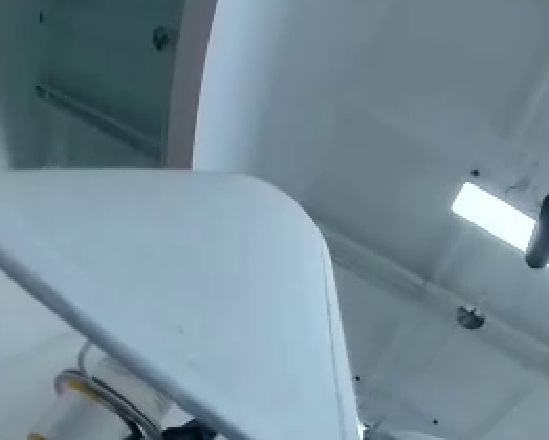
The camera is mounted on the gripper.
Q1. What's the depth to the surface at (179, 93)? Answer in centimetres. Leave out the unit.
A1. 150.3

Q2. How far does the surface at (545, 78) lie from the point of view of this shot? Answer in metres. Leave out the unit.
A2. 1.574

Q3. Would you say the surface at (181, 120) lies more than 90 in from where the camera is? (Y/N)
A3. N

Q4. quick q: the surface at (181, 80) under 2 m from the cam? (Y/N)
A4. Y

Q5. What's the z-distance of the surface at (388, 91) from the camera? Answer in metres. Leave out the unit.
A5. 2.217

